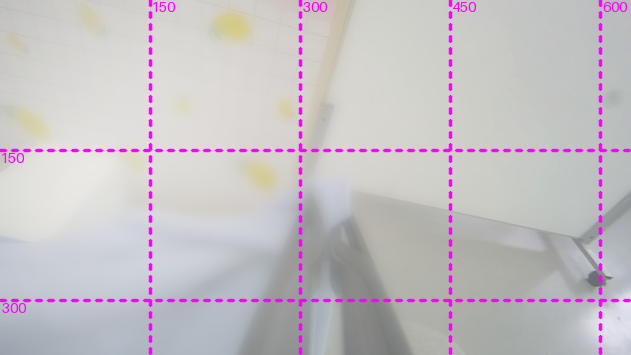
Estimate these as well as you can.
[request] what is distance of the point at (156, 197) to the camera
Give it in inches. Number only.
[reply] 35.3
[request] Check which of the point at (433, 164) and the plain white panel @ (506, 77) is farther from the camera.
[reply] point at (433, 164)
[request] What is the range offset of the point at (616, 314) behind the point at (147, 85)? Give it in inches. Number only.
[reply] 13.8
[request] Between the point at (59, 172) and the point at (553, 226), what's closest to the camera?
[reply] point at (59, 172)
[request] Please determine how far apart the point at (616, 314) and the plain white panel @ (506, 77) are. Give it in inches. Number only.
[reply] 37.5
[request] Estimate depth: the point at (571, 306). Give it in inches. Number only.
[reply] 40.0
